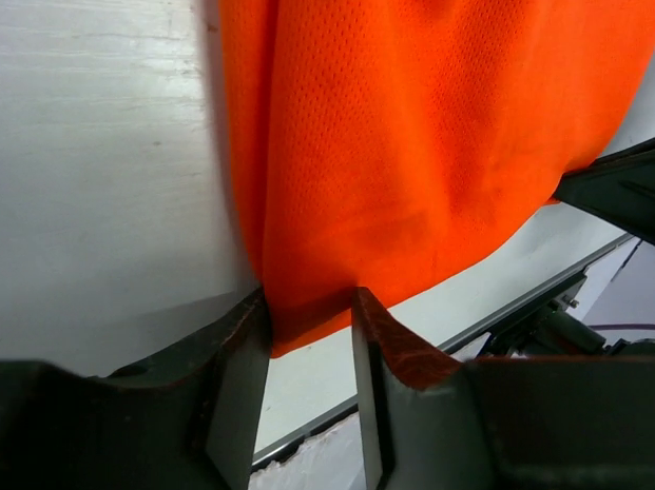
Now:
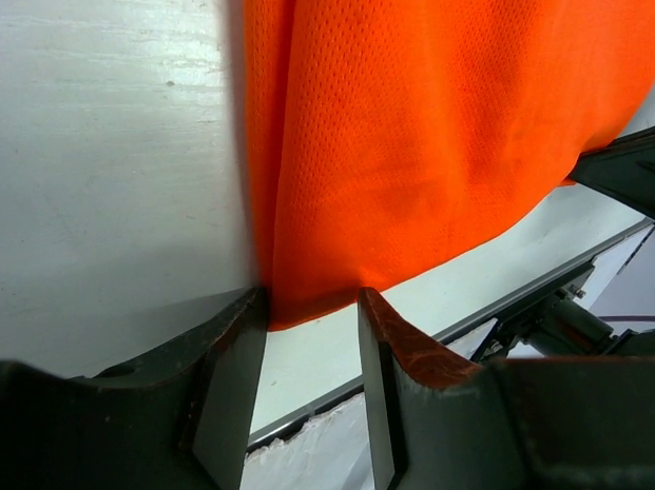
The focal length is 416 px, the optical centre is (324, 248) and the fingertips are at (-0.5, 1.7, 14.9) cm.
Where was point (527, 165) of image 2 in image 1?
[508, 194]
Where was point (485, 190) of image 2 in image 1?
[467, 218]
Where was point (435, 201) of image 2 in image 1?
[417, 235]
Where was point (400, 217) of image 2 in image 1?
[383, 252]
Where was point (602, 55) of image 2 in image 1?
[577, 84]
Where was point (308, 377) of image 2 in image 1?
[302, 401]
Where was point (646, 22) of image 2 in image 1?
[617, 51]
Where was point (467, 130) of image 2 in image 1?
[446, 164]
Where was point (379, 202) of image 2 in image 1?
[362, 241]
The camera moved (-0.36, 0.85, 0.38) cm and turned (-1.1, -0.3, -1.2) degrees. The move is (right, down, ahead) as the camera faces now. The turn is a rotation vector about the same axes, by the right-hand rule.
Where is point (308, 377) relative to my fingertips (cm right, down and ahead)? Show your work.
Same point in image 1: (302, 401)
Lens distortion: small
With the camera's turn undone = (302, 401) rotated by (1.1, 0.3, 1.2) degrees = (301, 391)
Parallax in y = 391 − 377 = 14 px
Pixels from centre = 391 − 248 = 143 px
Depth = (focal length × move down − pixels from centre × move ahead) / parallax = (416 × 0.85 − 143 × 0.38) / 14 = (353.6 − 54.34) / 14 = 299.26 / 14 = 21.4 cm
Right of the camera = (x − centre x) × depth / focal length = (308 − 324) × 21.4 / 416 = -0.8 cm
Down from the camera = (y − centre y) × depth / focal length = (377 − 248) × 21.4 / 416 = 6.6 cm
From the fingertips = (right, down, depth) − fingertips = (-0.8, 6.6, 21.4) − (-0.5, 1.7, 14.9) = (-0.3, 4.9, 6.5) cm
Between the fingers? no
